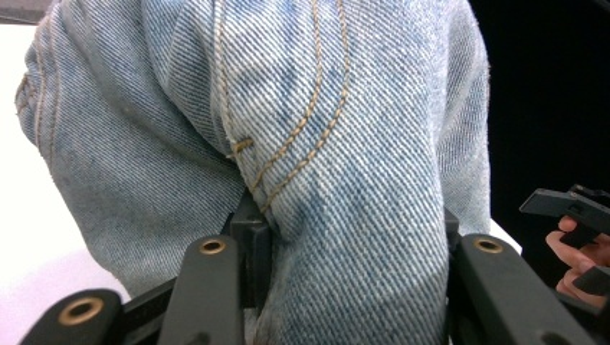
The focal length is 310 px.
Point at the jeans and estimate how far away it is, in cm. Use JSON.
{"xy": [308, 102], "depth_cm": 7.4}
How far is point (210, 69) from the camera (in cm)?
8.0
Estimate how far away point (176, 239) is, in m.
0.104
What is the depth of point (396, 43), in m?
0.074
